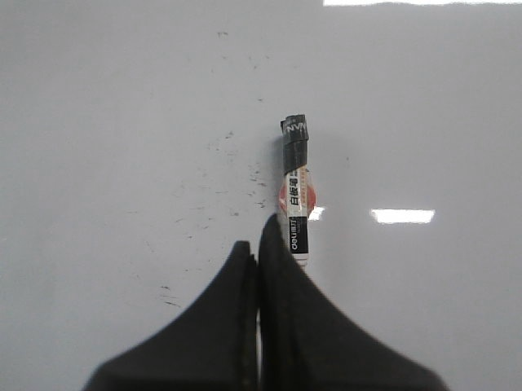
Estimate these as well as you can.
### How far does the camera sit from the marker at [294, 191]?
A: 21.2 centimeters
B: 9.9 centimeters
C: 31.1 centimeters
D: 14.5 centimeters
C: 31.1 centimeters

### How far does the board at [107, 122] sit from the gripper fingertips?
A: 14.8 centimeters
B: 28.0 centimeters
B: 28.0 centimeters

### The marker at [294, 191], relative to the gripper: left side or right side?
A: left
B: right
B: right

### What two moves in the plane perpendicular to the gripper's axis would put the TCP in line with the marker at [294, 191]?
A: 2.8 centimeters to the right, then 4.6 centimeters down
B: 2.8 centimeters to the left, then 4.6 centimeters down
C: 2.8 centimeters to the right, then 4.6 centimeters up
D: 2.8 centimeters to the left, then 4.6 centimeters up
A: 2.8 centimeters to the right, then 4.6 centimeters down

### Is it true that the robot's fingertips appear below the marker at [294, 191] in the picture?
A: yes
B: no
A: yes

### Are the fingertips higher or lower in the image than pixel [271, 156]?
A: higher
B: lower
B: lower

